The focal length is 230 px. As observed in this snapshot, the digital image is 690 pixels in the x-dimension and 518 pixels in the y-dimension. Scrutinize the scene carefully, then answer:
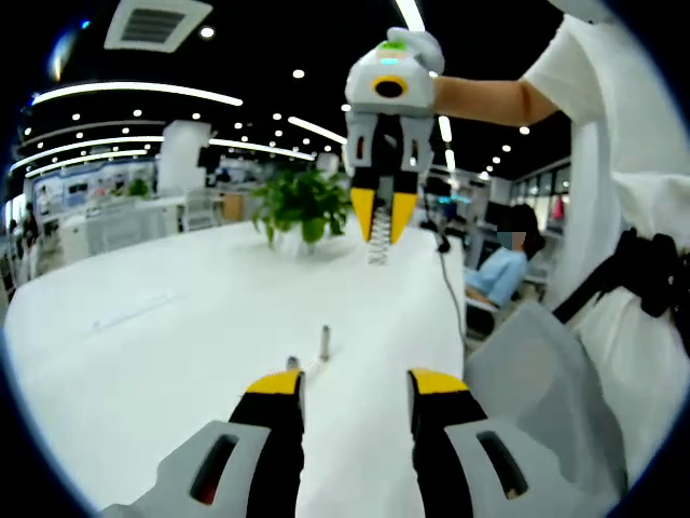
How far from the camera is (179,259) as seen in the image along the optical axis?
59.4cm

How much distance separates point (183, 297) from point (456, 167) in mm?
6114

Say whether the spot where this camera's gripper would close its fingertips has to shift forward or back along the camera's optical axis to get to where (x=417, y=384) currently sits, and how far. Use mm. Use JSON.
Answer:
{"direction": "back", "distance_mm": 24}

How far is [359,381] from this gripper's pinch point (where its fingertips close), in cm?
20.3

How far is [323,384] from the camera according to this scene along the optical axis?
10.89 inches

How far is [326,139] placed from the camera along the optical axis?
533.2 cm

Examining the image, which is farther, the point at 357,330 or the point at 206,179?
the point at 206,179

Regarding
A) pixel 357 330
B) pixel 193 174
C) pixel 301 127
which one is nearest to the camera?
pixel 357 330

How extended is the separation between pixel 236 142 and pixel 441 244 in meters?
5.61

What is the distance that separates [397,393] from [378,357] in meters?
0.08

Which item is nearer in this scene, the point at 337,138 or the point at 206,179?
the point at 206,179

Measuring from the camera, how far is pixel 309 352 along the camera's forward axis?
0.34 meters

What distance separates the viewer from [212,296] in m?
0.44

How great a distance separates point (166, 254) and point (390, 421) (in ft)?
2.74

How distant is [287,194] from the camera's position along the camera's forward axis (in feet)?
2.22

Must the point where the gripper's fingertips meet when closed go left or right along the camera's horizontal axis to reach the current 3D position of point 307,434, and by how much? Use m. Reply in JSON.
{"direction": "left", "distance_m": 0.053}

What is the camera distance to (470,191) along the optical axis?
5004 millimetres

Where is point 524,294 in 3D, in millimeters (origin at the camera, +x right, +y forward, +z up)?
(1876, 1974, -325)

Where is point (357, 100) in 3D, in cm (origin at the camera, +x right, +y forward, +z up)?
(0.4, 16.7, 14.5)

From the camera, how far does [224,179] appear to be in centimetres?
463.4

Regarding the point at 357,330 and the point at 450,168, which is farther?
the point at 450,168

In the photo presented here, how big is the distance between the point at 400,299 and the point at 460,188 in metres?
5.56

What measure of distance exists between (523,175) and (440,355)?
616.6 cm

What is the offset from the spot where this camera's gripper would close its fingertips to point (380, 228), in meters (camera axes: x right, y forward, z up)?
(0.022, 0.089, 0.091)

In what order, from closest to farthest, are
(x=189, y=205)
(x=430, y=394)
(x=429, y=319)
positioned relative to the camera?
(x=430, y=394), (x=429, y=319), (x=189, y=205)

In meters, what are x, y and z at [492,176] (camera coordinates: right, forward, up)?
(3.612, 4.822, 2.267)

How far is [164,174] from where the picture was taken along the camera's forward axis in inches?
133.02
